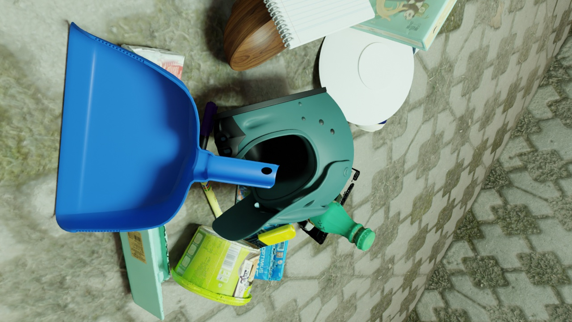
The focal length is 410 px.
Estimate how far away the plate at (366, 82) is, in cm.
80.1
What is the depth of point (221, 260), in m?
0.663
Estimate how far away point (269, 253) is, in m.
0.790
